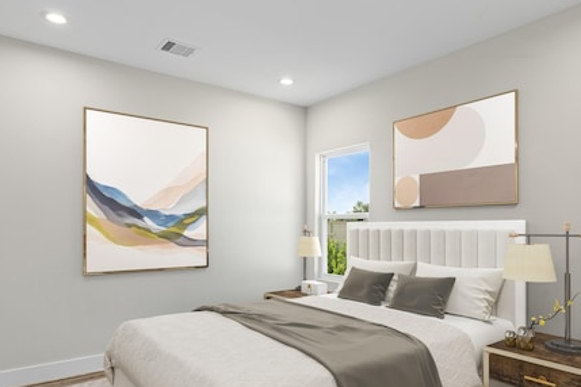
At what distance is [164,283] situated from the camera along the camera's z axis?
4.24m

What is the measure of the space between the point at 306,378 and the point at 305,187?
143 inches

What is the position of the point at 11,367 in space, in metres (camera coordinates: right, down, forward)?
(-2.26, 1.42, 3.44)

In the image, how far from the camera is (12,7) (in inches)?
124

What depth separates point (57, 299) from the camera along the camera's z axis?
368cm

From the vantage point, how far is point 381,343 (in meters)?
2.25

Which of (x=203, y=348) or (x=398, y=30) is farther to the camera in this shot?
(x=398, y=30)

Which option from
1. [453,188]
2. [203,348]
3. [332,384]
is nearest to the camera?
[332,384]

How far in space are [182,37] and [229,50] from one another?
16.3 inches

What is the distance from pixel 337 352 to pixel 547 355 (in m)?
1.28

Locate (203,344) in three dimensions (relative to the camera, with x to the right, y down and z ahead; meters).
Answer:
(-0.48, 0.85, 2.32)

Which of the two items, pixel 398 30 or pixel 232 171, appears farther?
pixel 232 171

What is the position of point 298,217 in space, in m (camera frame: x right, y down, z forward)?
(0.11, 0.31, 5.29)

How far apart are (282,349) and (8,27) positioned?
3.23 m

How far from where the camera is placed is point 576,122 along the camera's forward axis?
2883 millimetres

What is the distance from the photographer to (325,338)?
7.75ft

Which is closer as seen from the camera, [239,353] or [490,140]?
[239,353]

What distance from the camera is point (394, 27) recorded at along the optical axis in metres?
3.30

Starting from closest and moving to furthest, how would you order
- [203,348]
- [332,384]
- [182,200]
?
[332,384] < [203,348] < [182,200]

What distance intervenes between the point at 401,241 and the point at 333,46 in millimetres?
1801

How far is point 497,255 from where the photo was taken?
3.07m

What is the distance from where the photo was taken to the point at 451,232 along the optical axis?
3.41 metres

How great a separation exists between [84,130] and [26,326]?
174cm
